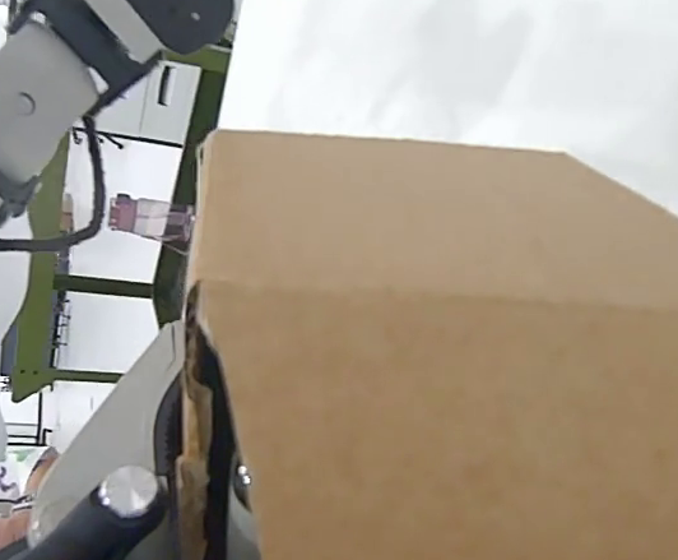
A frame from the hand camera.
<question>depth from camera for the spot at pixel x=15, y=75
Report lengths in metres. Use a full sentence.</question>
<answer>The spot at pixel x=15, y=75 appears at a camera distance of 0.21 metres.</answer>
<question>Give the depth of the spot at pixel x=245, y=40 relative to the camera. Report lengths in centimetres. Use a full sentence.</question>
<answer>The distance between the lens and the spot at pixel x=245, y=40 is 52 centimetres.</answer>
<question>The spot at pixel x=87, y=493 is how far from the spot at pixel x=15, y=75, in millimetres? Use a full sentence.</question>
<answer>As the crow flies, the spot at pixel x=15, y=75 to the spot at pixel x=87, y=493 is 188 millimetres.</answer>
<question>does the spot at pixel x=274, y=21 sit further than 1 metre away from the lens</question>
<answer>No.</answer>
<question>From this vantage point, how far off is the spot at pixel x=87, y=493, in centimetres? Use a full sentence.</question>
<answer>Seen from the camera, the spot at pixel x=87, y=493 lies at a depth of 8 centimetres.</answer>
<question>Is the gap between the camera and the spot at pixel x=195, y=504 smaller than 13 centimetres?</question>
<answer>Yes.</answer>
